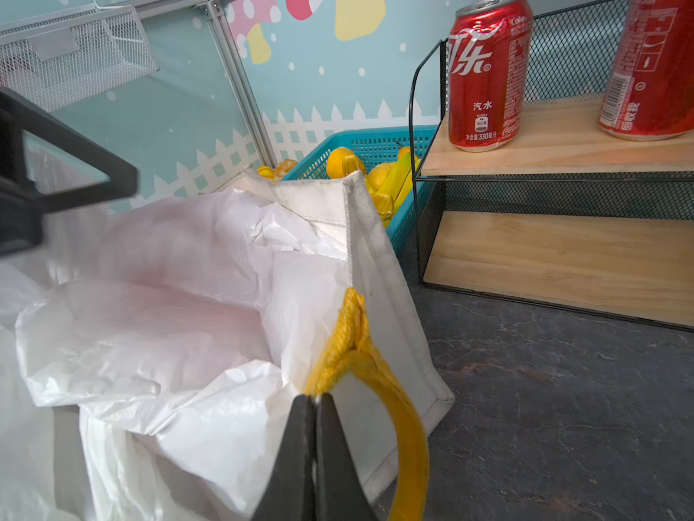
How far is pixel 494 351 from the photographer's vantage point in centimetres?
34.3

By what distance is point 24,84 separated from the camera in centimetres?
33.9

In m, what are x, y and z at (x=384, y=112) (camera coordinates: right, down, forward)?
(0.070, -0.278, 0.584)

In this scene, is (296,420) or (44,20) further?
(44,20)

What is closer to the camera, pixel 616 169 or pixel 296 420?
pixel 296 420

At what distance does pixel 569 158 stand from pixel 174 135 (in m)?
0.713

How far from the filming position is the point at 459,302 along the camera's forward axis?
1.296 feet

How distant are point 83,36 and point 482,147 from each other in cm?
55.2

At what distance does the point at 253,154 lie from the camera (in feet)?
2.662

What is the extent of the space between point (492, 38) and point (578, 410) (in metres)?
0.313

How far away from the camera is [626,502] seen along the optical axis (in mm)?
247

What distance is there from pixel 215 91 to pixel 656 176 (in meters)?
0.783

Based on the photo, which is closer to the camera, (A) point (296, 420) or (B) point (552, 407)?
(A) point (296, 420)

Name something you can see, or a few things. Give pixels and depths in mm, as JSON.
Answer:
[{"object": "wooden shelf", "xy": [572, 148], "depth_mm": 282}]

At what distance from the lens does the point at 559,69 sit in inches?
16.36

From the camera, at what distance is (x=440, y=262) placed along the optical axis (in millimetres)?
435

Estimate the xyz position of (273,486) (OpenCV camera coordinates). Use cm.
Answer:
(-1.6, 4.4, 6.1)

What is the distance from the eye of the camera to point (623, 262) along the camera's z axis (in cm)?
37.5
